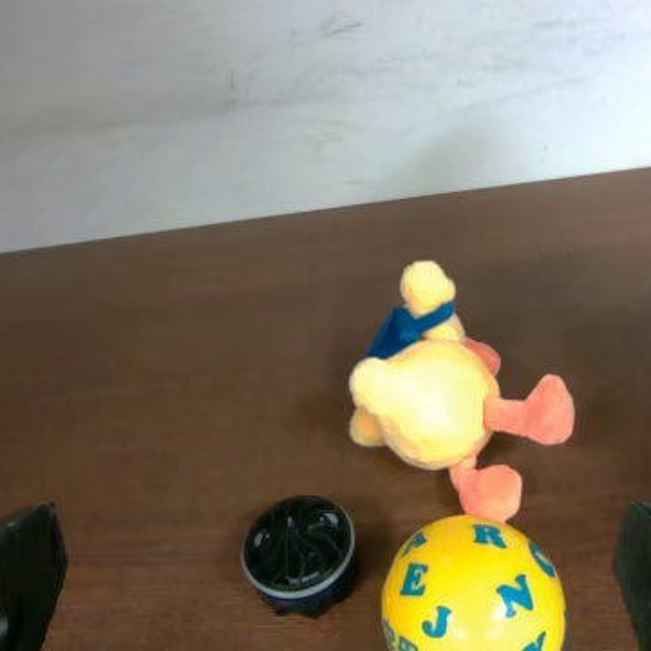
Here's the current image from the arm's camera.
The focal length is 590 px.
After a vertical cut through the gripper's center, which piece, left or right, should I keep to hold on to the yellow lettered ball at (x=472, y=590)?
A) right
B) left
Answer:
A) right
Would the yellow plush duck at (x=433, y=409) appear on the right or left if this photo were shown mirrored?
A) left
B) right
Answer:
A) left
Would nudging the camera rightward bring the yellow lettered ball at (x=472, y=590) closer to the middle of the view?
A) yes
B) no
Answer:
A) yes
To help a person at the camera spot the small black round cap at (x=299, y=561), should I tell them it's right or left of the yellow plush duck at (x=433, y=409)?
A) right
B) left
Answer:
B) left
